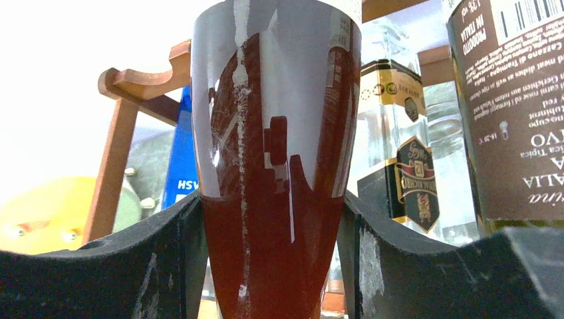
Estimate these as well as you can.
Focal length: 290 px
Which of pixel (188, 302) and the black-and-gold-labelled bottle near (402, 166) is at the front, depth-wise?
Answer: Pixel (188, 302).
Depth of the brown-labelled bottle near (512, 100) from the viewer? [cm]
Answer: 8.6 centimetres.
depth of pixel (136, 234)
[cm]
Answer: 8.4 centimetres.
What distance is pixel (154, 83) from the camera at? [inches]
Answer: 11.7 inches.
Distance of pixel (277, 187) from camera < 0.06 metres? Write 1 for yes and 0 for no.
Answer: 0
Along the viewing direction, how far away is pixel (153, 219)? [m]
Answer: 0.098 metres.
